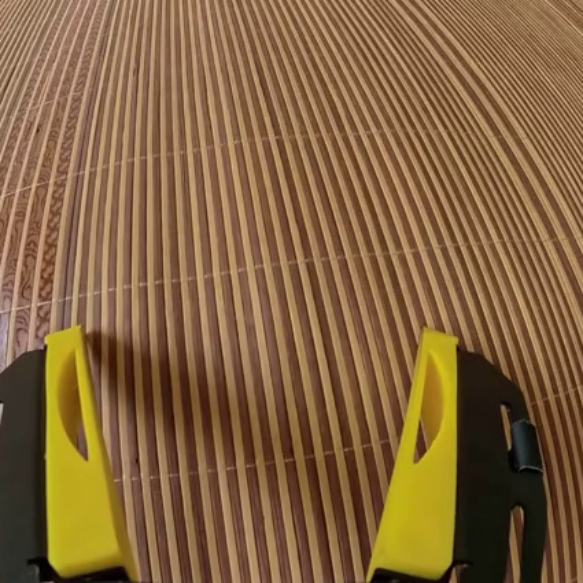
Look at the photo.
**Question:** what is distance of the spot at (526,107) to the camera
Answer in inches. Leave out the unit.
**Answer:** 9.7

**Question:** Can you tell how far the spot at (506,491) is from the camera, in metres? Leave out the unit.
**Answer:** 0.071

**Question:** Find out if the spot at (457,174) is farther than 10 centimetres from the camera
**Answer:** Yes

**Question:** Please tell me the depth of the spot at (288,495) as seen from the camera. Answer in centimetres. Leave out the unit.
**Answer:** 12.7

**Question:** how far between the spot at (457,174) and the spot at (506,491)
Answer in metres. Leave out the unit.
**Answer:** 0.175

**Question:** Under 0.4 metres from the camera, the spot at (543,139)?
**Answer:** Yes

